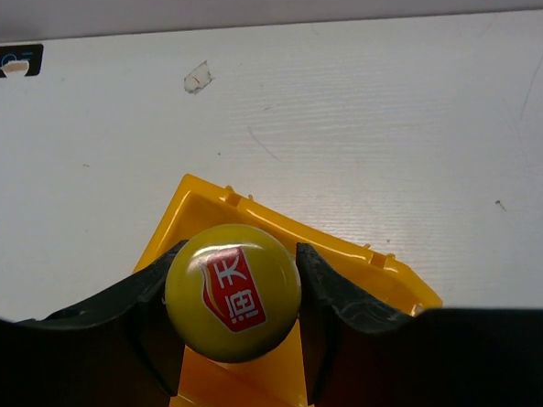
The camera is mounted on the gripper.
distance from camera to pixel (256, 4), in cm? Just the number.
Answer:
30.4
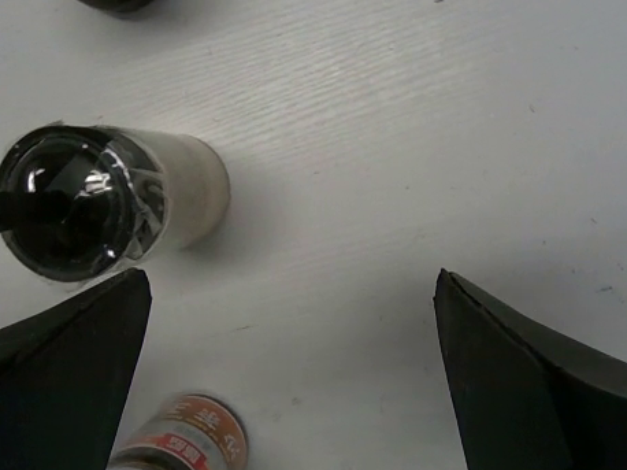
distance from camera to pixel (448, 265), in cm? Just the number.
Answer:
29.1
